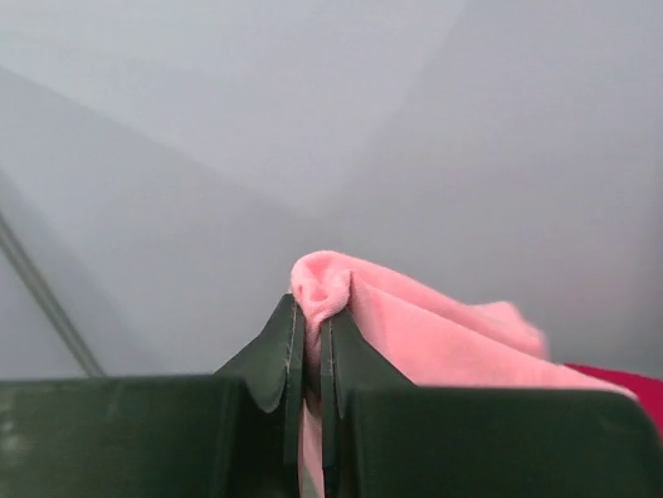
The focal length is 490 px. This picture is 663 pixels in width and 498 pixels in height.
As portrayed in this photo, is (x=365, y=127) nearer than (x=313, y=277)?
No

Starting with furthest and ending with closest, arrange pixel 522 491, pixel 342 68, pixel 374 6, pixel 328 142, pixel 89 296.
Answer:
pixel 89 296
pixel 328 142
pixel 342 68
pixel 374 6
pixel 522 491

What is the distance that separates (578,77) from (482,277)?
322mm

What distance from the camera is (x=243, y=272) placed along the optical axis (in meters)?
0.890

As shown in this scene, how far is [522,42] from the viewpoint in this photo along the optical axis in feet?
1.965

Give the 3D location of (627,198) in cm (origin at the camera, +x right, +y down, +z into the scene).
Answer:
(40.6, -7.0, 67.7)

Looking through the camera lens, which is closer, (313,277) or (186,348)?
(313,277)

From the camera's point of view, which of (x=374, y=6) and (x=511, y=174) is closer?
(x=374, y=6)

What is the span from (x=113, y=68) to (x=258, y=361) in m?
0.762

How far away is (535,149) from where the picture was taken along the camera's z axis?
2.190 feet

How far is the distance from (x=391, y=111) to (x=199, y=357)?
66.4 centimetres

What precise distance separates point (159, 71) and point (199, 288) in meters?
0.402

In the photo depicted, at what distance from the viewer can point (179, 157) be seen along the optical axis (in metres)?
0.786

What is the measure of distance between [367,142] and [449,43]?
0.170m

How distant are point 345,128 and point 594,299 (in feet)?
1.538

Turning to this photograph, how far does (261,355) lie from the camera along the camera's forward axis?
9.5 cm

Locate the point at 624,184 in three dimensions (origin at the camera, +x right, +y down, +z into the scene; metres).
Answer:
(0.397, -0.088, 0.667)

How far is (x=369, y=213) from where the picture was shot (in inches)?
30.41

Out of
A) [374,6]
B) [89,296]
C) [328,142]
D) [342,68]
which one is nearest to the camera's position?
[374,6]

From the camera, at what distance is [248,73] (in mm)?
689

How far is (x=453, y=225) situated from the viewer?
0.755 meters

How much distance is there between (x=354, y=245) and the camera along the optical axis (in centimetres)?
81.1

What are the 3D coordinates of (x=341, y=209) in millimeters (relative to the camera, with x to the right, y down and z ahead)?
(16, -63, 780)
